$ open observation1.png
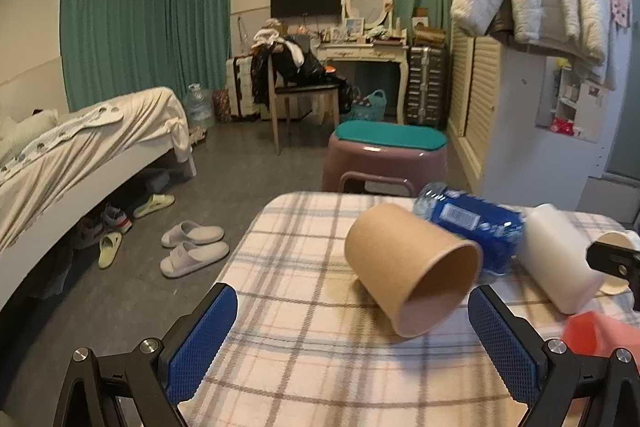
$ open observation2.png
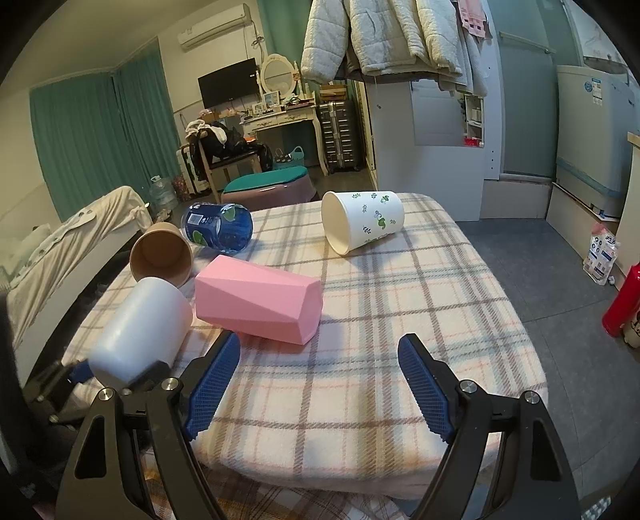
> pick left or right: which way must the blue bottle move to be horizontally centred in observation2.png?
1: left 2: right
2
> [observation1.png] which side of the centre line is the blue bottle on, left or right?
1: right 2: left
1
